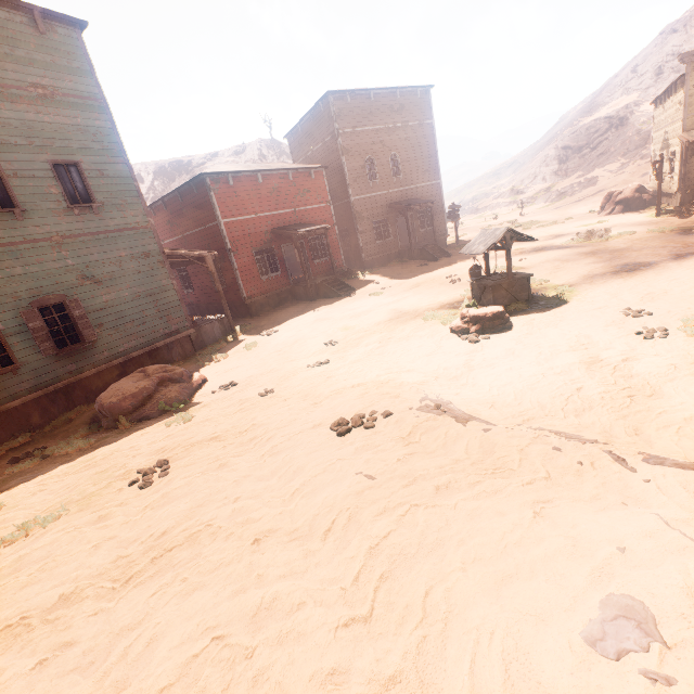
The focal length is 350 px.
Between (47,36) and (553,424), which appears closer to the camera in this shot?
(553,424)

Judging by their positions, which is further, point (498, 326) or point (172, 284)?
point (172, 284)

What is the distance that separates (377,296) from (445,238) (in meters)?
14.5

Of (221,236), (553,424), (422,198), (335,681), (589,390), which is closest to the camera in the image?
(335,681)

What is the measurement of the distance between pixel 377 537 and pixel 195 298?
72.7 feet

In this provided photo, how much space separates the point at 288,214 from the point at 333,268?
395cm

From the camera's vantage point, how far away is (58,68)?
10.4 metres

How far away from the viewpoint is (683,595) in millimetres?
1253

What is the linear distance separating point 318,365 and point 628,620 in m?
8.65

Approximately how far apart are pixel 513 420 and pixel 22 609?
19.5 ft

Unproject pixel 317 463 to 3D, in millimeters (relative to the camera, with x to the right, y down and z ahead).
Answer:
(-334, 1307, 3891)

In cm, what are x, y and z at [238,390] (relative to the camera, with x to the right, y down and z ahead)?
(-288, 116, 918)

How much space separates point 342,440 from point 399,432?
0.76 m

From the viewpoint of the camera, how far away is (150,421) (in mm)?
8289

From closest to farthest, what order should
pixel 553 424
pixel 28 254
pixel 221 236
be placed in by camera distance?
1. pixel 553 424
2. pixel 28 254
3. pixel 221 236

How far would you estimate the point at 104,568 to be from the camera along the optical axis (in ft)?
9.95

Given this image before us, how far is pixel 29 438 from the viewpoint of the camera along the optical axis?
9461mm

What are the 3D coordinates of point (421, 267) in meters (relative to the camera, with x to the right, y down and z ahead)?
(4.63, -4.97, 21.64)

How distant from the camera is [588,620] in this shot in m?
1.30

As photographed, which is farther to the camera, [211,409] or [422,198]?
[422,198]

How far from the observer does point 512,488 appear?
7.37ft

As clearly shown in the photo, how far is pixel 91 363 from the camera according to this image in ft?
36.4

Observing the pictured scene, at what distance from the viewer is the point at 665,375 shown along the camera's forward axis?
574 cm
